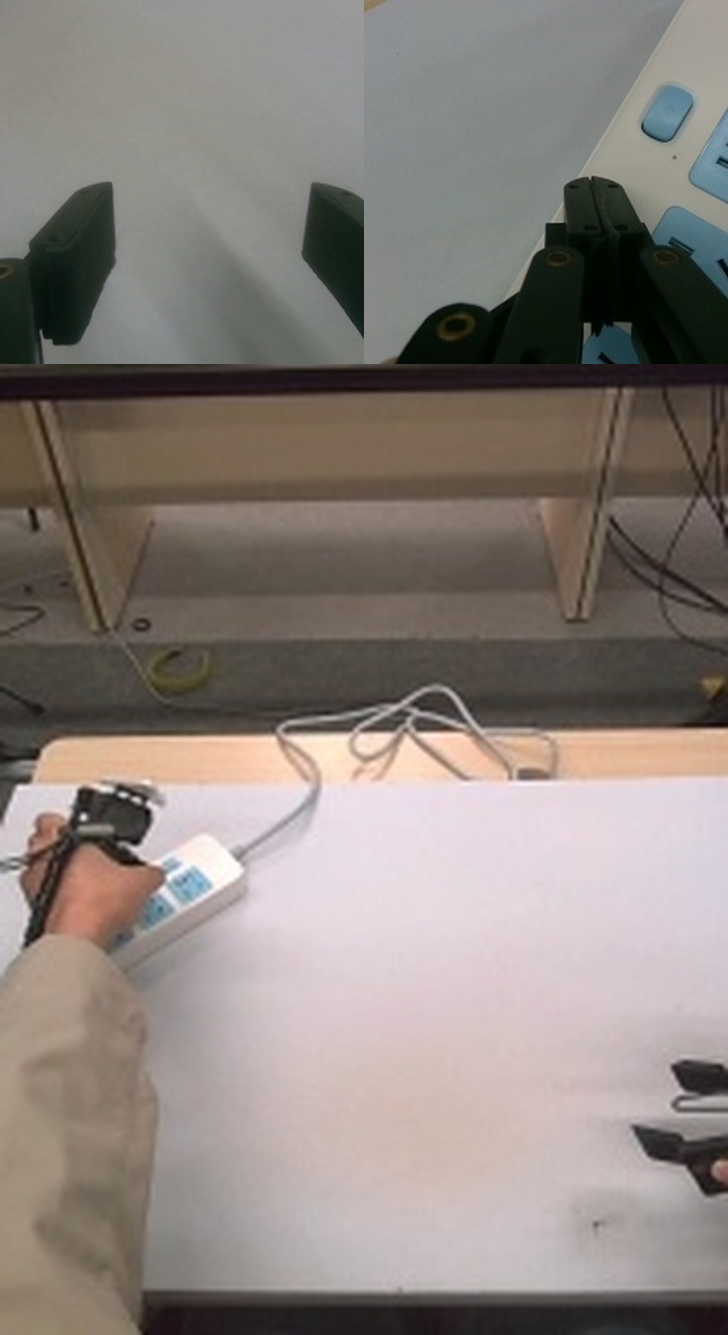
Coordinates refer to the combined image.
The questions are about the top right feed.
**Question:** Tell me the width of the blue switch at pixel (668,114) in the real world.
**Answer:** 1.1cm

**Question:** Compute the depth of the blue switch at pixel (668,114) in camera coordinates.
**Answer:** 10.7cm

